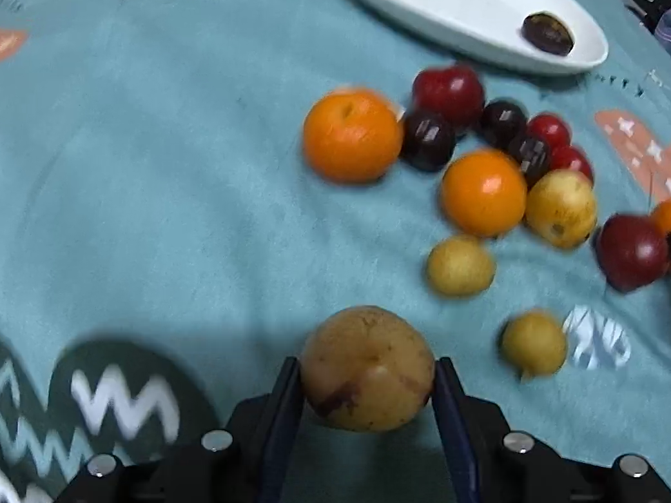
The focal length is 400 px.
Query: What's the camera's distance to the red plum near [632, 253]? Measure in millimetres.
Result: 162
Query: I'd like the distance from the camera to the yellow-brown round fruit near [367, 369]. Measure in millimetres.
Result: 103
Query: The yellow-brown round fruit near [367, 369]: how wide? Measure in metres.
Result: 0.038
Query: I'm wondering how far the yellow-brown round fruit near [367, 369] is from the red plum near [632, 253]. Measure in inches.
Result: 5.8
